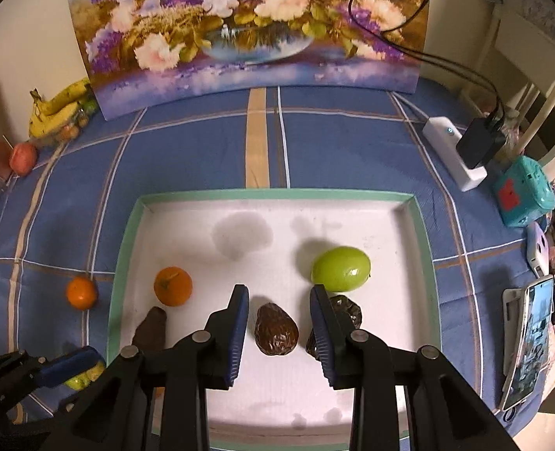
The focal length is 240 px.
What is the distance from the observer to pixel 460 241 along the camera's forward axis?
0.706 ft

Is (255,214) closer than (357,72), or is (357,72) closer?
(255,214)

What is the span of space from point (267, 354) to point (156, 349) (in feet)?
0.307

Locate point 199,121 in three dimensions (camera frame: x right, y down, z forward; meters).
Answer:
(-0.109, -0.146, 0.302)

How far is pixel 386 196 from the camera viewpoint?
21.7cm

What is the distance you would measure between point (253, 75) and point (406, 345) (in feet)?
1.317

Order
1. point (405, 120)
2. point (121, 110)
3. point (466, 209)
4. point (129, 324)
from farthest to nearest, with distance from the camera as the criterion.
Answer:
point (121, 110) → point (405, 120) → point (466, 209) → point (129, 324)

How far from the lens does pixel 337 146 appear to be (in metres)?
0.271

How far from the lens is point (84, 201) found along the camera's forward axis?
256 millimetres

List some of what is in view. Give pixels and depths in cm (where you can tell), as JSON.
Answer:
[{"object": "teal box", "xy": [524, 192]}, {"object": "flower painting", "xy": [255, 28], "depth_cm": 25.7}, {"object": "phone", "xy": [528, 337]}, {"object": "power strip", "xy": [454, 153], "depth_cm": 24.3}, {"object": "small yellow-green fruit", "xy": [81, 380]}, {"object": "green fruit", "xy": [340, 268], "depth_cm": 17.7}]

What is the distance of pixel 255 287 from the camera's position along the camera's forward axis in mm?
205

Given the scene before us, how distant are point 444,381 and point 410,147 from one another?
30.5 centimetres

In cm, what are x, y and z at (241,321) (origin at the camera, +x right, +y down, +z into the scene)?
(-1.5, 4.0, 9.3)

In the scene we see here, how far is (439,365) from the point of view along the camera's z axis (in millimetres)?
52

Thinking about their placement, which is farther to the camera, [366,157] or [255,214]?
[366,157]

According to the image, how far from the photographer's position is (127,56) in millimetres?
254

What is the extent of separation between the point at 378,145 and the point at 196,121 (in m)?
0.250

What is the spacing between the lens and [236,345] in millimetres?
78
